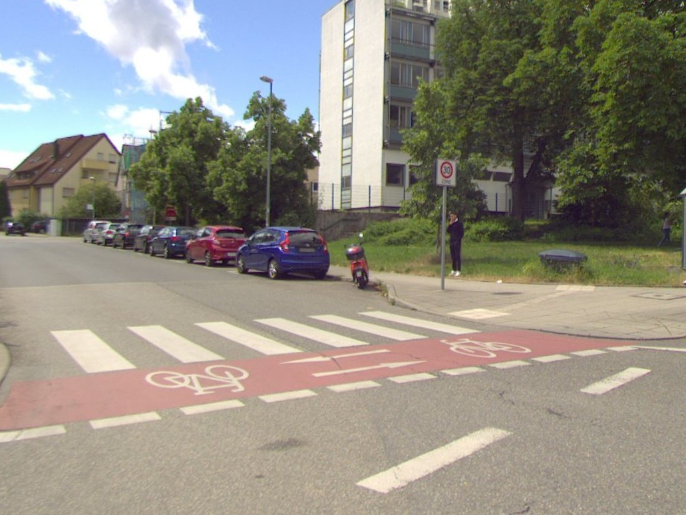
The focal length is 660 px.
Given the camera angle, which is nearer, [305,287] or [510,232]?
[305,287]

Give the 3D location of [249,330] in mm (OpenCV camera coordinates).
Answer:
(-1338, 1031, 10012)

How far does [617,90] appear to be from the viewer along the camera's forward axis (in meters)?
22.6

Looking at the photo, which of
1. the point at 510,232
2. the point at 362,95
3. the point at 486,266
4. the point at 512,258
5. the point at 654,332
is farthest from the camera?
the point at 362,95

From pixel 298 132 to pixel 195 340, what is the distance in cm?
3309

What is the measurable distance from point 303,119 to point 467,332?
1265 inches

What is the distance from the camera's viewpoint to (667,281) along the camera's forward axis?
15.4 metres

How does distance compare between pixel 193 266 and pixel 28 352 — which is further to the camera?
pixel 193 266

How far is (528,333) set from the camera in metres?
9.48

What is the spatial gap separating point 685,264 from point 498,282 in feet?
20.9

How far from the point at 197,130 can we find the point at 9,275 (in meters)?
28.1

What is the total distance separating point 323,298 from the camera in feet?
47.0

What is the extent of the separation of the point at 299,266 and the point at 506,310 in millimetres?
8724

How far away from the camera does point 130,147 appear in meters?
71.5

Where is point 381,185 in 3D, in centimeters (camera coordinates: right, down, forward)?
(280, -489, 4657)

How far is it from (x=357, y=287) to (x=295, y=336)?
23.3 feet

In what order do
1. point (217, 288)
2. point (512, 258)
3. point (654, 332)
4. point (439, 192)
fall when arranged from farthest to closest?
point (439, 192)
point (512, 258)
point (217, 288)
point (654, 332)

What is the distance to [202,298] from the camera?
46.3ft

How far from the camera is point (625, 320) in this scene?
10379mm

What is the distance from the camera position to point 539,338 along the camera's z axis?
909cm

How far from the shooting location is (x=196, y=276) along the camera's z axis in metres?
19.6

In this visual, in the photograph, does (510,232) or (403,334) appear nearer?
(403,334)

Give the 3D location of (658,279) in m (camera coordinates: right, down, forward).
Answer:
(7.78, 0.54, 15.58)
